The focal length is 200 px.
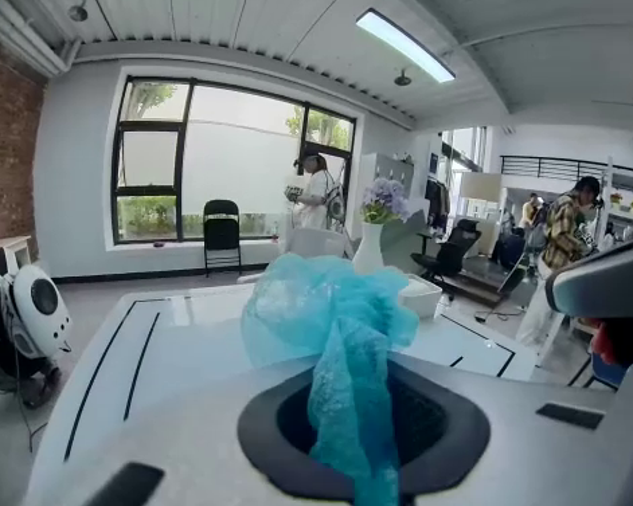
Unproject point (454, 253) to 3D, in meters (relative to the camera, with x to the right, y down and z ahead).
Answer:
(1.628, 0.007, 2.057)

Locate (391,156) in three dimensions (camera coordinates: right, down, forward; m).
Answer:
(1.383, -1.861, 3.449)

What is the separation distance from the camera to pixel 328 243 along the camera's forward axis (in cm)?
118.8

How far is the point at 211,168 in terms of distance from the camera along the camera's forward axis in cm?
257.7

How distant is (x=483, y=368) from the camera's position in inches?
10.27

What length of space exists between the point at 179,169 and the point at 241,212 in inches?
40.19

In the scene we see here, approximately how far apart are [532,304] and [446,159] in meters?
5.02

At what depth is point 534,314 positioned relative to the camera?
3.536 feet

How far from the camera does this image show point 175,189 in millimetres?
2419

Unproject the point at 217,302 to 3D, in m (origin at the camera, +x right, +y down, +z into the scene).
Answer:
(-0.243, 0.120, 0.478)

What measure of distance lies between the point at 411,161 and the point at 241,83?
2.96 meters

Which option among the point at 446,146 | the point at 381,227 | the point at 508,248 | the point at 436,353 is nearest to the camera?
the point at 436,353

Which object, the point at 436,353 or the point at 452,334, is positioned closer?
the point at 436,353

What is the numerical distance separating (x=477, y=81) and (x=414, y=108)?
4.416 feet

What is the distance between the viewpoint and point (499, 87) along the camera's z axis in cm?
144.0

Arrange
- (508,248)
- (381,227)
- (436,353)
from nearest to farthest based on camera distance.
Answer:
(436,353)
(381,227)
(508,248)

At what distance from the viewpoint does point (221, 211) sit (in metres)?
2.51

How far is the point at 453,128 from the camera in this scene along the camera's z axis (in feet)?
8.79

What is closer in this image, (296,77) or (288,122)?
(296,77)

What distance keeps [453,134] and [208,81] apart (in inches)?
235.84

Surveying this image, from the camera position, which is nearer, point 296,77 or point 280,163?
point 296,77

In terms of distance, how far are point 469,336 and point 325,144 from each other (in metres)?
3.46

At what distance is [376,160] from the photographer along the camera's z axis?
2.81 metres
